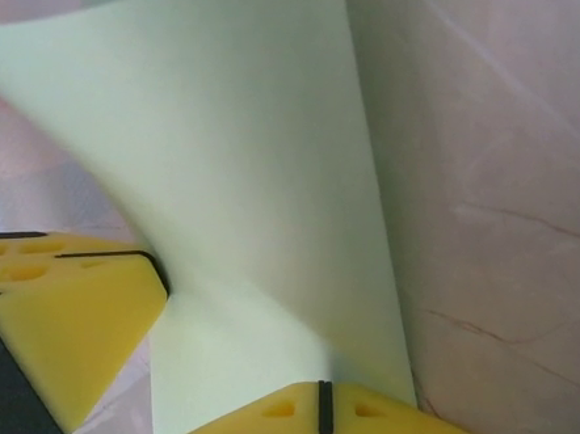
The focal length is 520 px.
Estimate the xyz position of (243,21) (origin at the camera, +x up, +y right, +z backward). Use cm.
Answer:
(2.5, -0.6, -6.6)

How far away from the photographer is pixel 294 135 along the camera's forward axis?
0.071 metres

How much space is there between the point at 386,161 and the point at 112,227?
111 millimetres

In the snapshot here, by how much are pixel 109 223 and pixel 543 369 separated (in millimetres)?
129

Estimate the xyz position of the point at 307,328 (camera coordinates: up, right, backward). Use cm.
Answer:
(-1.9, 0.3, -8.7)

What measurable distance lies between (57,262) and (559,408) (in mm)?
108

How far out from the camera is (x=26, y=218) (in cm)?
23.9

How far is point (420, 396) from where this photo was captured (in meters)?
0.077

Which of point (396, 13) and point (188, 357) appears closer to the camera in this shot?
point (396, 13)

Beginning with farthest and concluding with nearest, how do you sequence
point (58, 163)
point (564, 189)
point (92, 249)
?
point (58, 163) > point (92, 249) > point (564, 189)

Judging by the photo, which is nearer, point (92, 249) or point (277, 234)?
point (277, 234)

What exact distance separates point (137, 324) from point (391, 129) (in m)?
0.087

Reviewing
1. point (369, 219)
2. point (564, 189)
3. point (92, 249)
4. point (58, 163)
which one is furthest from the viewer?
point (58, 163)

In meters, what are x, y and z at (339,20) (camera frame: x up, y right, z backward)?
(0.025, 0.006, -0.064)

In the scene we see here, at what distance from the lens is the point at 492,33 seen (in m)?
0.052

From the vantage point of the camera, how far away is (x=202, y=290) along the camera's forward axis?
11.7 cm

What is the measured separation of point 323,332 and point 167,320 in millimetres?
69

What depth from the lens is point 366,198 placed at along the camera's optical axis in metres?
0.072

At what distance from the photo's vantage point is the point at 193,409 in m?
0.148

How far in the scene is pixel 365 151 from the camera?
69 mm

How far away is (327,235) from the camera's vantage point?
2.98 inches

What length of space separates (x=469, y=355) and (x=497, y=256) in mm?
16

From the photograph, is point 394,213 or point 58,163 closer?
point 394,213
